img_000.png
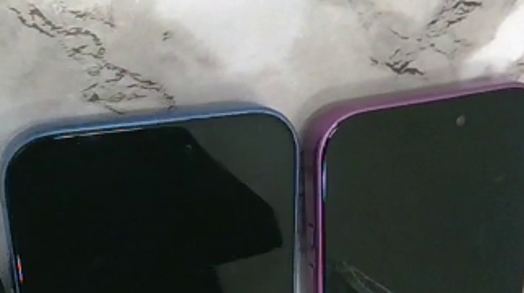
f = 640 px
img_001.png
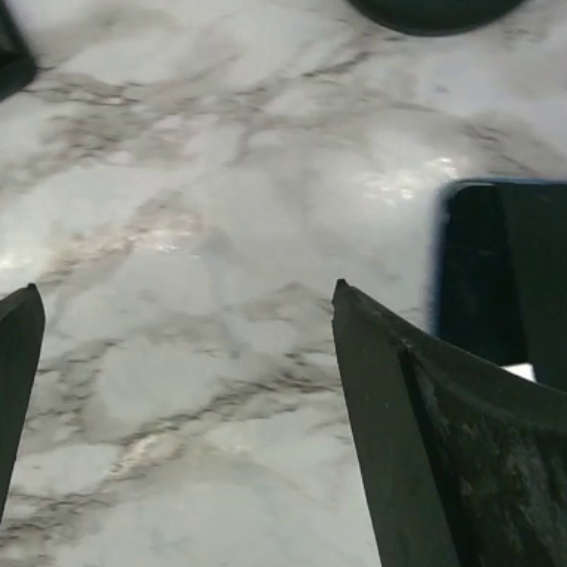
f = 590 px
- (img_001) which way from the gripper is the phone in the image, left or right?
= right
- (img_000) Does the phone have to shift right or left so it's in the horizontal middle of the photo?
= right
